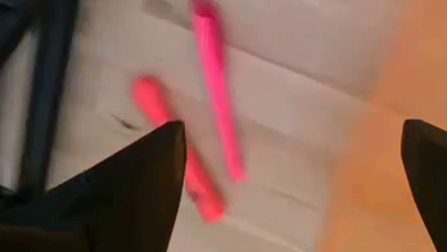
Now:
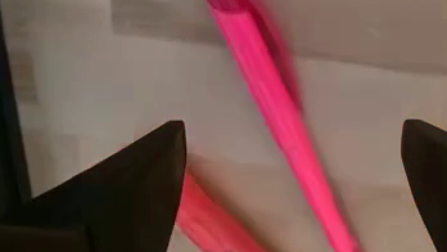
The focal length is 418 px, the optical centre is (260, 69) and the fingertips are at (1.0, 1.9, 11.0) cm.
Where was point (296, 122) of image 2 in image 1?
[220, 78]
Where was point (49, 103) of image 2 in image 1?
[95, 39]
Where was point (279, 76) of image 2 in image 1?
[216, 54]
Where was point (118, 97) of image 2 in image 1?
[133, 45]
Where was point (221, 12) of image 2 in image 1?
[196, 15]
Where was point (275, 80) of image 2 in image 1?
[214, 56]
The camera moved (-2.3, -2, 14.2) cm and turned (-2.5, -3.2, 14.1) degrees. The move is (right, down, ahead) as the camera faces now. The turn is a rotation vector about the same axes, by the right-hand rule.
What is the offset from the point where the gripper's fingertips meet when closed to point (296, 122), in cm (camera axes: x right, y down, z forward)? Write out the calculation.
In image 1: (220, 78)
Lens distortion: small
With the camera's turn undone = (220, 78) rotated by (2.5, 3.2, -14.1) degrees = (244, 67)
Shift in y = 67 - 122 = -55 px
Pixels from centre = 67 - 69 = -2 px
Depth = (focal length * move down - pixels from centre * move ahead) / shift = (418 * (-2) - (-2) * 14.2) / (-55) = (-836 - (-28.4)) / (-55) = -807.6 / (-55) = 14.7 cm
Right of the camera = (x - centre x) * depth / focal length = (296 - 260) * 14.7 / 418 = 1.3 cm
Down from the camera = (y - centre y) * depth / focal length = (122 - 69) * 14.7 / 418 = 1.9 cm
From the fingertips = (right, down, depth) - fingertips = (1.3, 1.9, 14.7) - (1.0, 1.9, 11.0) = (0.3, 0.0, 3.7) cm
Is that point where the fingertips would close? no
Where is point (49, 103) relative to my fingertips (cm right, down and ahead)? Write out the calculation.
In image 1: (95, 39)
Lens distortion: small
With the camera's turn undone = (95, 39) rotated by (2.5, 3.2, -14.1) degrees = (116, 59)
Shift in x = 116 - 49 = 67 px
Pixels from centre = 116 - 260 = -144 px
Depth = (focal length * move right - pixels from centre * move ahead) / shift = (418 * (-2.3) - (-144) * 14.2) / 67 = (-961.4 - (-2044.8)) / 67 = 1083.4 / 67 = 16.2 cm
Right of the camera = (x - centre x) * depth / focal length = (49 - 260) * 16.2 / 418 = -8.2 cm
Down from the camera = (y - centre y) * depth / focal length = (103 - 69) * 16.2 / 418 = 1.3 cm
From the fingertips = (right, down, depth) - fingertips = (-8.2, 1.3, 16.2) - (1.0, 1.9, 11.0) = (-9.2, -0.6, 5.2) cm
Is that point where the fingertips would close? no
